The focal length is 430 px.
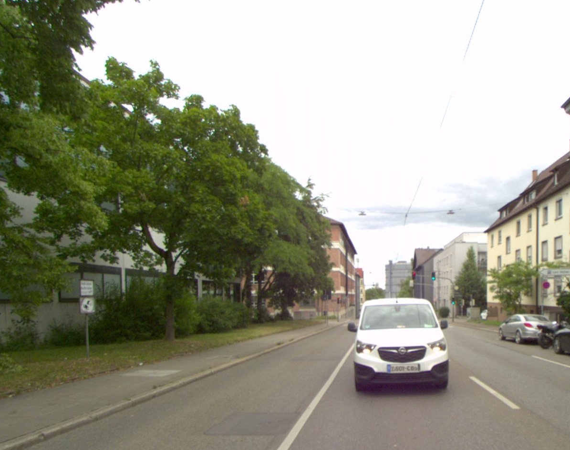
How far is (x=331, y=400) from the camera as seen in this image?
25.0ft

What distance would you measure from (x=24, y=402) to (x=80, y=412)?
5.07 ft

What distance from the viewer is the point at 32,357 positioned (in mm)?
13925

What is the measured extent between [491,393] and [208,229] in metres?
12.6

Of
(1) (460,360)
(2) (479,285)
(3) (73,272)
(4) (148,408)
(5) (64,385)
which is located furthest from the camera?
(2) (479,285)

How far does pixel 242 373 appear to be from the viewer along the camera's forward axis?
11807mm

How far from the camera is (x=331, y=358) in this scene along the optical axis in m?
14.5

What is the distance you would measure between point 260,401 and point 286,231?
2902cm

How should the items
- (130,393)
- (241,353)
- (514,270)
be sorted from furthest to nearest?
(514,270), (241,353), (130,393)

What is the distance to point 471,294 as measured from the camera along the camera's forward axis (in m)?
63.7

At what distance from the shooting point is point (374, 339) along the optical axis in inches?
327

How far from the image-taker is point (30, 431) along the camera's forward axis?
6376mm

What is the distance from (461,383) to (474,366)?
9.46ft

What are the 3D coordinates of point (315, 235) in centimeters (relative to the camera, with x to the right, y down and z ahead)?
(289, 98, 3927)

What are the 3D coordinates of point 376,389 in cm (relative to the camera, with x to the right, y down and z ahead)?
(184, 332, 826)

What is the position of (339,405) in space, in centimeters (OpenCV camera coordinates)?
(94, 315, 721)

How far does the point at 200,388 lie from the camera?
9.83 metres

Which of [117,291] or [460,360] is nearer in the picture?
[460,360]

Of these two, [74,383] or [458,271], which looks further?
[458,271]

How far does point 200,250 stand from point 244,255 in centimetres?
156

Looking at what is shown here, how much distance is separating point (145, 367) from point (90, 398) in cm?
396

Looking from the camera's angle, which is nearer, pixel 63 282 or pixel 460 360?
pixel 63 282

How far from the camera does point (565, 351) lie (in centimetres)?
1251
